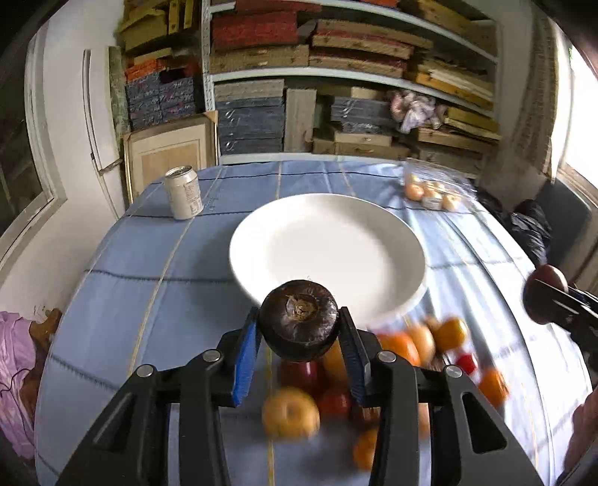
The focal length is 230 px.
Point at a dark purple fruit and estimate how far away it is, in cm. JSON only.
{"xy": [298, 314], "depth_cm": 10.5}
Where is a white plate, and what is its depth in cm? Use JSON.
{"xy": [345, 243], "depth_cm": 33.5}
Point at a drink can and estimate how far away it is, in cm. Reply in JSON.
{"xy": [181, 182], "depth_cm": 34.2}
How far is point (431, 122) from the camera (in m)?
1.019
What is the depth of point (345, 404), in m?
0.158
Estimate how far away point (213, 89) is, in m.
0.981
